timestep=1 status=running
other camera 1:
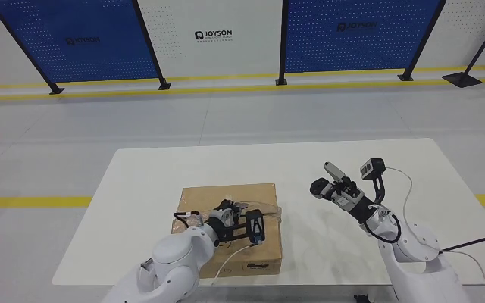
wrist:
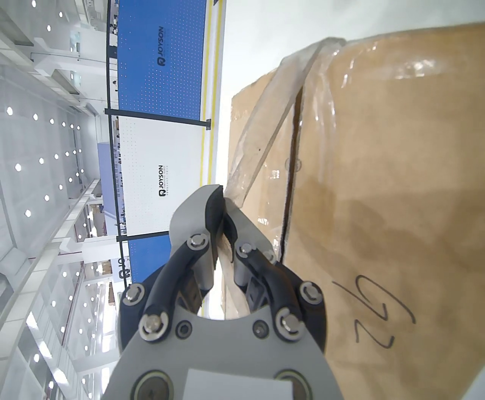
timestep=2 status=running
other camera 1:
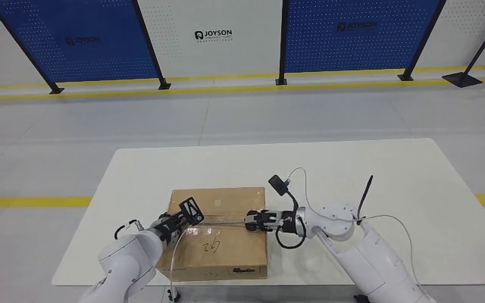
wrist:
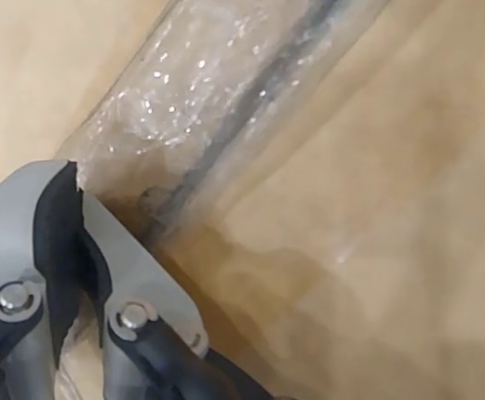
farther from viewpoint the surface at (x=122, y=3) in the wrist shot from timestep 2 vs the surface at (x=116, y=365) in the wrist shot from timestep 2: surface at (x=122, y=3) in the wrist shot from timestep 2
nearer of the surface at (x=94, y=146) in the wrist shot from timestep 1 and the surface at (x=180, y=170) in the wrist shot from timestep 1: surface at (x=180, y=170) in the wrist shot from timestep 1
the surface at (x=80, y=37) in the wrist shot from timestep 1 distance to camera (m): 6.14
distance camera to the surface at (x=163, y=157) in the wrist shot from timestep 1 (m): 2.28
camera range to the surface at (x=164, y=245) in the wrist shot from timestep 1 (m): 2.62
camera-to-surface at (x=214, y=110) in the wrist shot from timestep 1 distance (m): 2.27
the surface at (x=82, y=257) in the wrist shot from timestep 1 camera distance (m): 8.13
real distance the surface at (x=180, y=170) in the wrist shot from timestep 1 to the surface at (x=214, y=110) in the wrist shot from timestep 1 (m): 0.89
